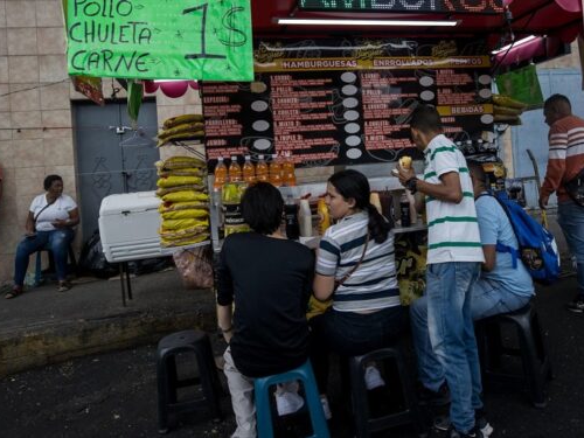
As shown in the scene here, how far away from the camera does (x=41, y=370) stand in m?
4.10

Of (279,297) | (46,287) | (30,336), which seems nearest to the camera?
(279,297)

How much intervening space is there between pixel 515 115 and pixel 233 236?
136 inches

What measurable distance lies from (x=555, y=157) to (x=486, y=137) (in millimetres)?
603

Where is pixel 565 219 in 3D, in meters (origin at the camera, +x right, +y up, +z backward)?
(2.36, 0.00, -4.19)

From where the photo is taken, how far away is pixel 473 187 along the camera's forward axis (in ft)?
9.14

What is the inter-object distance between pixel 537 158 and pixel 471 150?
529cm

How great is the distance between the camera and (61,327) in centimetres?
422

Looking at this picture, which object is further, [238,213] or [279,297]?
[238,213]

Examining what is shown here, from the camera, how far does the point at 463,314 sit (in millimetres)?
2585

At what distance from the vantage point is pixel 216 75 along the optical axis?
295 cm

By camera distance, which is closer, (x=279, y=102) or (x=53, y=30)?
(x=279, y=102)

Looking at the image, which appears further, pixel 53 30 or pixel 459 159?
pixel 53 30

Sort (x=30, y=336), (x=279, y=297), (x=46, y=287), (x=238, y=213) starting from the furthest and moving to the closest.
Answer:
(x=46, y=287) → (x=30, y=336) → (x=238, y=213) → (x=279, y=297)

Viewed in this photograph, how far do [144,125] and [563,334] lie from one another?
582 centimetres

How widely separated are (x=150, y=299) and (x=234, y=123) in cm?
204

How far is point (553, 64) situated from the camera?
861 centimetres

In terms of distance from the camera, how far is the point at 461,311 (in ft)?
8.34

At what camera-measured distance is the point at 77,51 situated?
2.76 meters

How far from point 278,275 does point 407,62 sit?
2727 mm

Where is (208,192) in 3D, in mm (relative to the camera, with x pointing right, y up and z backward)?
(-658, 213, -3991)

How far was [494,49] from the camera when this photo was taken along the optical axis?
14.6ft

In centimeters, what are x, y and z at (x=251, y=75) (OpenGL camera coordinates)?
(-24, 86, -301)
